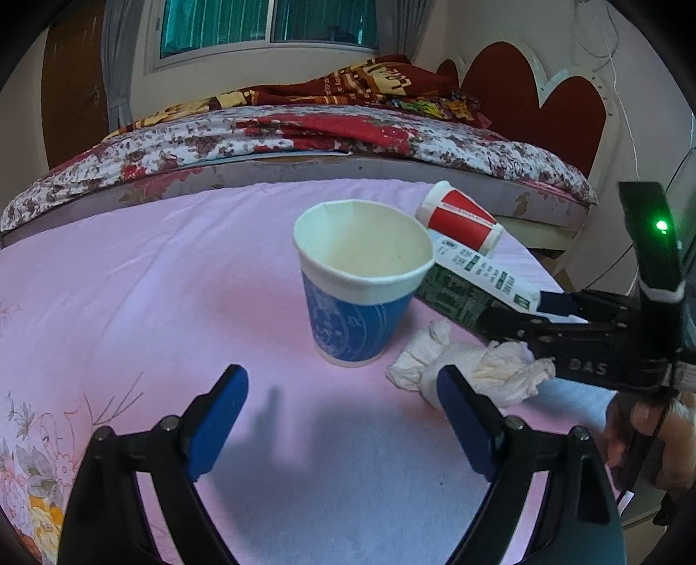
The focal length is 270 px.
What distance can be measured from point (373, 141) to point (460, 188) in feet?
0.715

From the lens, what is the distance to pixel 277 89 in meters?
1.044

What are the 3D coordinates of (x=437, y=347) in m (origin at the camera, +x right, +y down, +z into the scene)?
(0.058, 0.030, 0.150)

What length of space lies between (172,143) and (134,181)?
0.327 ft

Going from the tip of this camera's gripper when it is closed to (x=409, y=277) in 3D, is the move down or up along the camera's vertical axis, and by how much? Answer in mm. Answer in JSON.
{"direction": "up", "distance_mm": 43}

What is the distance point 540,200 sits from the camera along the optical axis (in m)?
0.548

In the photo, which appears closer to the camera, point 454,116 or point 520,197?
point 520,197

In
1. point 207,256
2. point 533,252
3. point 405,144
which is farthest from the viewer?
point 533,252

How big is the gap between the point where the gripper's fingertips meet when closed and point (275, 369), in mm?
53

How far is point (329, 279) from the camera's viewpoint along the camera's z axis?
112 millimetres

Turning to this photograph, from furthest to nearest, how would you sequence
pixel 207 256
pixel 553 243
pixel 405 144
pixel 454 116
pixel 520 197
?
pixel 454 116 > pixel 553 243 > pixel 520 197 > pixel 405 144 > pixel 207 256

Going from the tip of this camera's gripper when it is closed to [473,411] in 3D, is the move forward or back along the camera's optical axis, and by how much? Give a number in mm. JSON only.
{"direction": "back", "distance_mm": 53}

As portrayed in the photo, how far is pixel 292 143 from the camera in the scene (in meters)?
0.393

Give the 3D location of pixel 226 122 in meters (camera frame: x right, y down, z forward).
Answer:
(-0.192, -0.296, 0.350)

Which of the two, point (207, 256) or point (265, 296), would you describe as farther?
point (207, 256)

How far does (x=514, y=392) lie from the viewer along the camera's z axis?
10.6 centimetres

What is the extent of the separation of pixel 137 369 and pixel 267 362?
3.96 inches

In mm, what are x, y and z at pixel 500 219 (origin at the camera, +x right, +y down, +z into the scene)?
(414, -200, 579)

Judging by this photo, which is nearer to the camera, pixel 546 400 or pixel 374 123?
pixel 546 400

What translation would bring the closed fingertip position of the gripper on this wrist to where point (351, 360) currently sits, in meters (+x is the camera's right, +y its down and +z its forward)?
(0.007, 0.004, 0.029)

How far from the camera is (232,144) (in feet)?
1.212

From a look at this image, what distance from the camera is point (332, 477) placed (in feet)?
0.382

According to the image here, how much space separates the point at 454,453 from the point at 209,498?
140mm

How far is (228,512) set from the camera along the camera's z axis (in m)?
0.094

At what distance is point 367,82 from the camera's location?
975 millimetres

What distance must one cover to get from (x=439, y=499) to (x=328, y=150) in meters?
0.482

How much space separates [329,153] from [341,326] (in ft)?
1.255
